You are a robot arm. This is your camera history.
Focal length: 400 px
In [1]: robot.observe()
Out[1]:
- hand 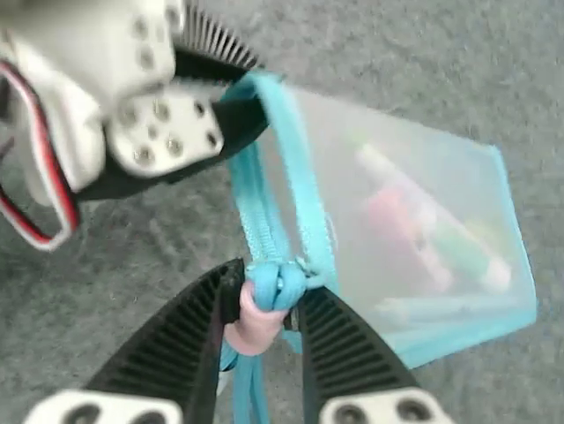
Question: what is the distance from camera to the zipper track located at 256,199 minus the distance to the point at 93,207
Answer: -5.8 centimetres

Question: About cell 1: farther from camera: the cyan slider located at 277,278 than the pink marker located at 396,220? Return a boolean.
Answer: false

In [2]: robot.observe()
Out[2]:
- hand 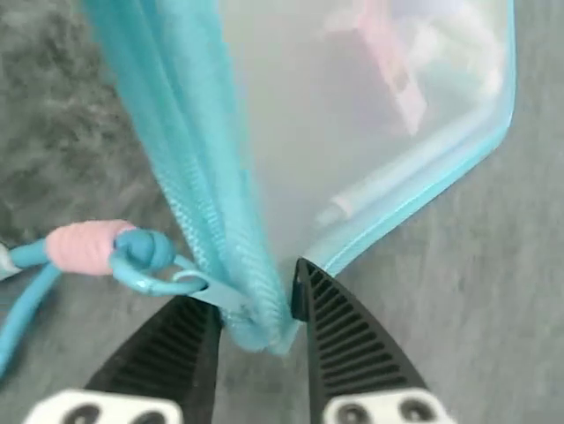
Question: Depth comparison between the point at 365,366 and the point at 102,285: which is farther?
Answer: the point at 102,285

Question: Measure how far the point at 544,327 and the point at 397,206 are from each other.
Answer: 13.6 centimetres

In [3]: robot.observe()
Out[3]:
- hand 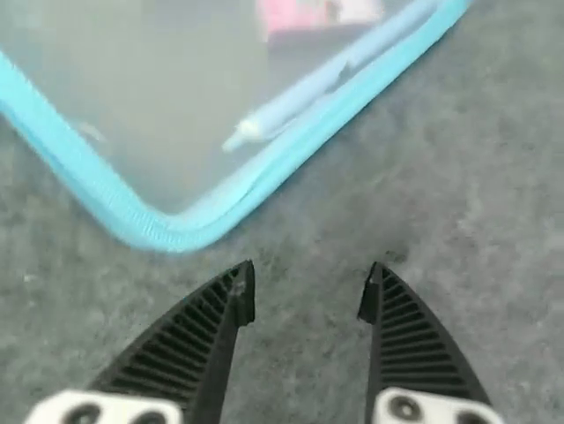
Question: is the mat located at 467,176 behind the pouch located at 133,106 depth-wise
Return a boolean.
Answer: true

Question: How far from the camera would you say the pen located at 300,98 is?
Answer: 19.2 centimetres

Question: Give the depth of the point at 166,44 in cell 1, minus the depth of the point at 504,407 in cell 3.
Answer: -8.5 centimetres

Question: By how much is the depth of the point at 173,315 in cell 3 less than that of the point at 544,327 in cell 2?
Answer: 13.8 centimetres

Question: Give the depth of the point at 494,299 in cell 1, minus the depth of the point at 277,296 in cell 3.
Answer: 11.2 centimetres

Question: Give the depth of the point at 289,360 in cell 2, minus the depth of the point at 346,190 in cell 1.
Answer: -7.0 centimetres

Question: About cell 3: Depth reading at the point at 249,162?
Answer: 17.6 centimetres

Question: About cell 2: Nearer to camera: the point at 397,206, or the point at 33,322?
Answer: the point at 33,322

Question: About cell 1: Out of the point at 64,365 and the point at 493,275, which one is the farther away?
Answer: the point at 493,275

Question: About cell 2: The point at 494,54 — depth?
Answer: 22.8 centimetres

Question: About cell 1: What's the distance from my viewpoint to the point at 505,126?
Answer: 32.8 centimetres

